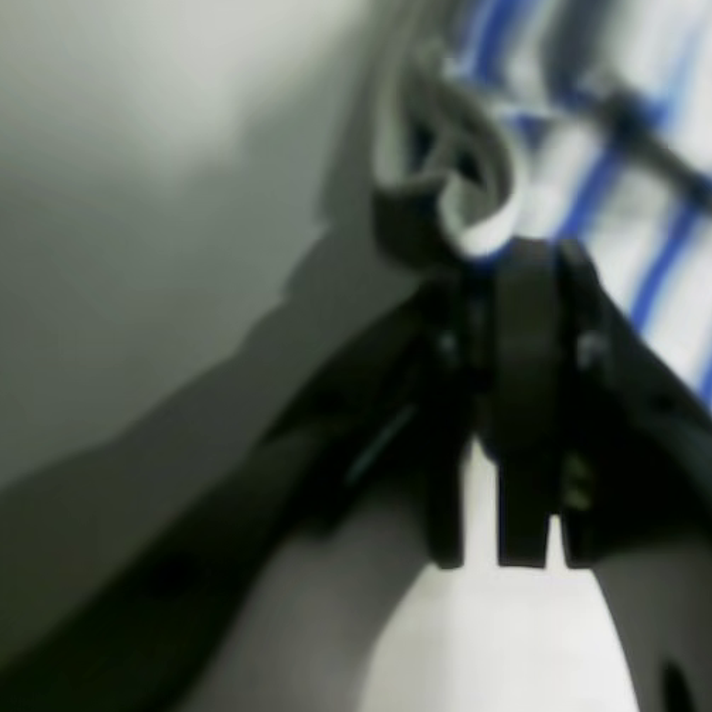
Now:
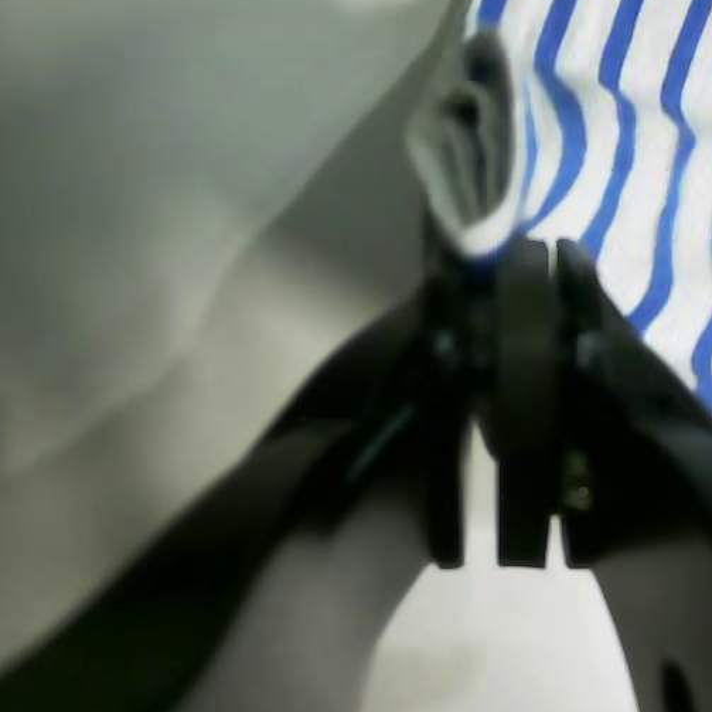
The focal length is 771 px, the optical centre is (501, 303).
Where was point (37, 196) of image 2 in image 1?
out of view
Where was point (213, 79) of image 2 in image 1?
out of view
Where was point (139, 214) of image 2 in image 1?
out of view
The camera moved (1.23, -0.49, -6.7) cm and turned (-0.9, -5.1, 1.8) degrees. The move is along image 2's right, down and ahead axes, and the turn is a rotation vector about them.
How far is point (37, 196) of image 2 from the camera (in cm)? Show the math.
Same point in image 1: out of view, so can't triangulate
Depth ≈ 17.7 cm
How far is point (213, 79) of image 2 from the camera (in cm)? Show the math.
Same point in image 1: out of view, so can't triangulate
Depth ≈ 18.7 cm
